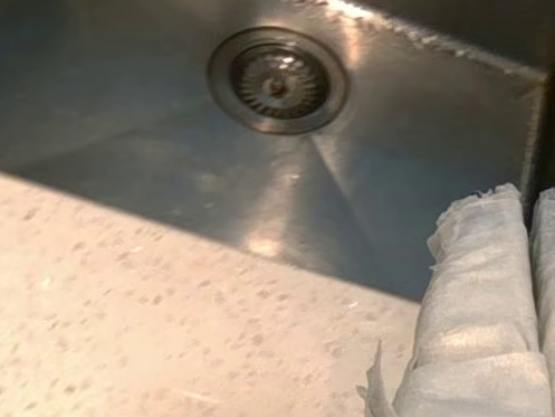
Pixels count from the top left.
[request] The spot at (369, 192) farther than the spot at (67, 331) by in m?
[reply] 0.33 m
[request] The spot at (396, 110) farther than the spot at (331, 302) by in m?
[reply] 0.36 m
[request] The spot at (345, 1) farther than the spot at (30, 125) by in m?
[reply] 0.10 m
